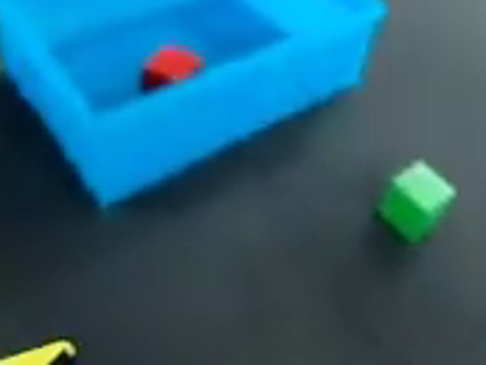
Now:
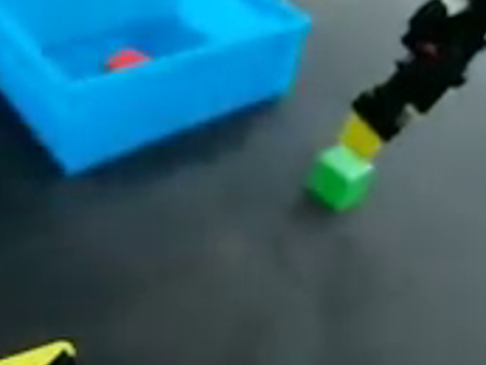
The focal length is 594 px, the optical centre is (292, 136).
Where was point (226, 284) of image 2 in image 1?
[284, 346]
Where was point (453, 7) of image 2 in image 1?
moved
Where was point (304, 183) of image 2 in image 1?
[375, 207]
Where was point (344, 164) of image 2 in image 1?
[421, 190]
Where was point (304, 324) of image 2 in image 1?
out of view
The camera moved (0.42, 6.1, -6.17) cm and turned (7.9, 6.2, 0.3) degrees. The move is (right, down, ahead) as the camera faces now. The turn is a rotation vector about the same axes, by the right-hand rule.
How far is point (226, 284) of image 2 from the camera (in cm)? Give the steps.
Same point in image 1: (284, 346)
Lens distortion: too large to triangulate
Estimated depth: about 33.3 cm
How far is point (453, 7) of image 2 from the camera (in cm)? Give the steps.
Same point in image 1: it moved, so can't triangulate
Estimated depth: about 28.4 cm
